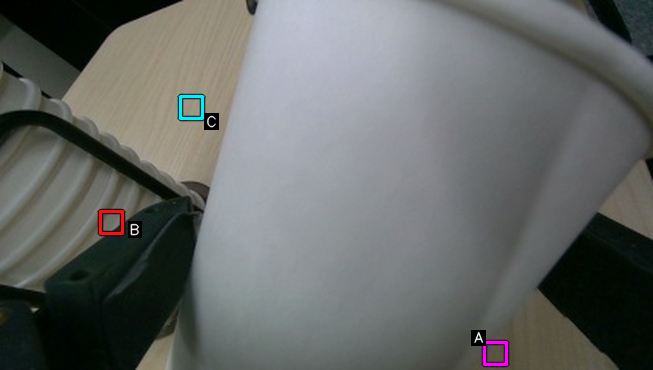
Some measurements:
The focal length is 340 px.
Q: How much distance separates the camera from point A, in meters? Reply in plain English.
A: Approximately 0.134 metres.
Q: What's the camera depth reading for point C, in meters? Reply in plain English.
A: Approximately 0.319 metres.
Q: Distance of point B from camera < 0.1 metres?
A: no
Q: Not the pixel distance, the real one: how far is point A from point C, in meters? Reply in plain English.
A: My estimate is 0.306 metres.
